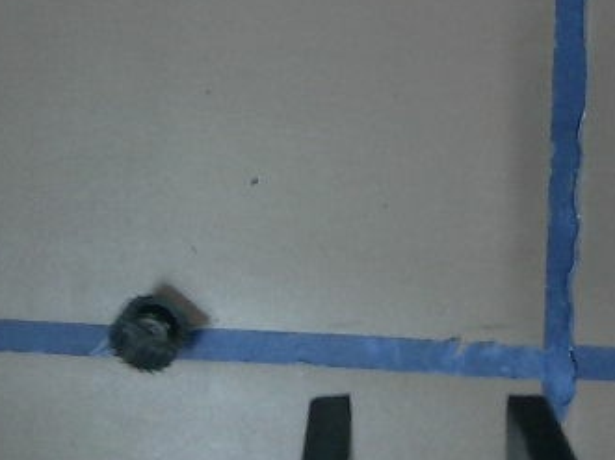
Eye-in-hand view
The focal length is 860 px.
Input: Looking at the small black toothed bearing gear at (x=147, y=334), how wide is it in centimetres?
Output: 2 centimetres
